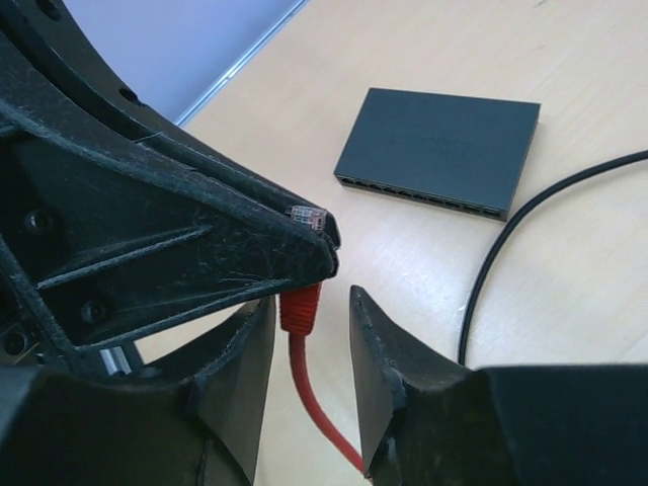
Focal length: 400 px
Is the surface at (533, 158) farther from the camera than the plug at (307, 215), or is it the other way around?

the surface at (533, 158)

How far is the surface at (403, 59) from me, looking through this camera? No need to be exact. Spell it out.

forty-two centimetres

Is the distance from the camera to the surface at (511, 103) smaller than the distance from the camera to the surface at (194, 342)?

no

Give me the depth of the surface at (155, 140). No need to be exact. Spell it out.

twelve centimetres

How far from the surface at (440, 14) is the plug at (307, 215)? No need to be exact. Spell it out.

forty-one centimetres

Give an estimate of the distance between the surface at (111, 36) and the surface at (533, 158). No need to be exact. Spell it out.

forty-nine centimetres

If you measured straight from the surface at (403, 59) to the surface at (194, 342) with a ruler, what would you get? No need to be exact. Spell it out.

forty-one centimetres

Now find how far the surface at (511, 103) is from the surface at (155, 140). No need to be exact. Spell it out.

thirty-one centimetres

